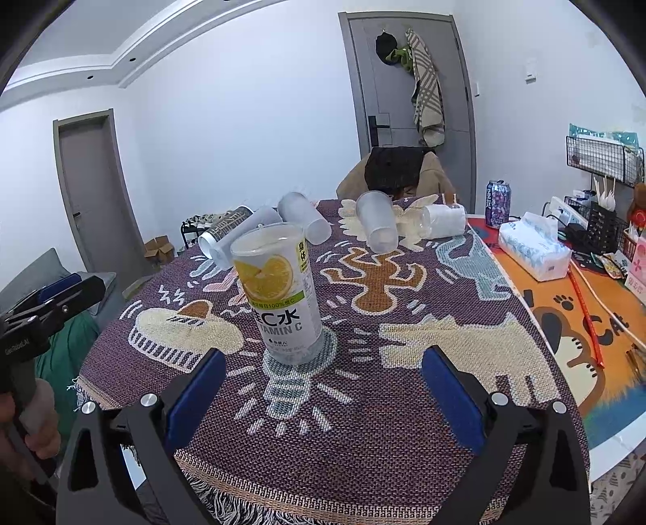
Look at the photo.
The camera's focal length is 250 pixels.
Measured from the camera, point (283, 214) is 2 feet away.
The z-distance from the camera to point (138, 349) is 1 foot.
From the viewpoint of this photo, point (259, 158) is 6 feet away.
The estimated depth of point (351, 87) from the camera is 5 feet.
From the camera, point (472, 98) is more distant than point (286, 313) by 3 feet.
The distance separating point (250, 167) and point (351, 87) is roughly 3 feet.
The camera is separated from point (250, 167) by 6 feet.
